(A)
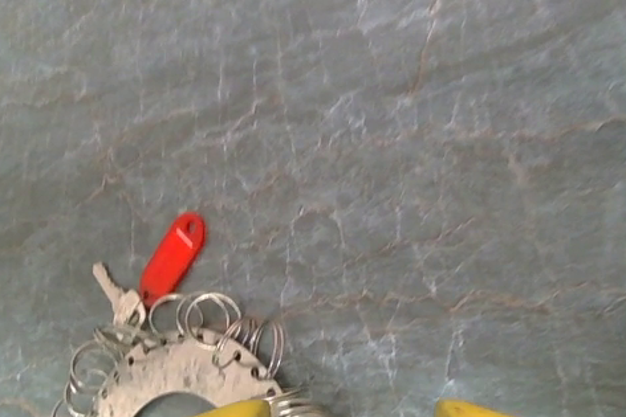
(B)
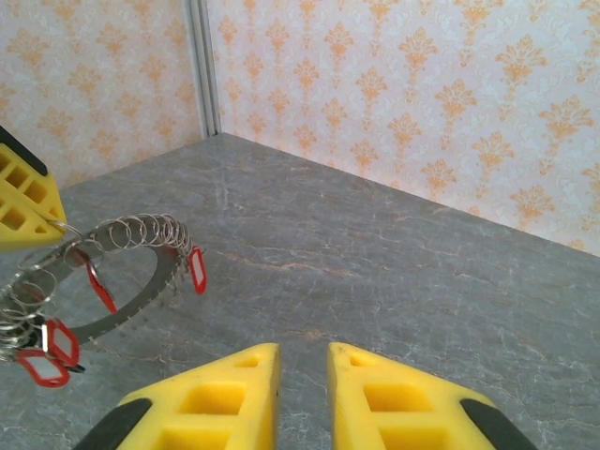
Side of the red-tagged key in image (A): left.
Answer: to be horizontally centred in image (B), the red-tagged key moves right.
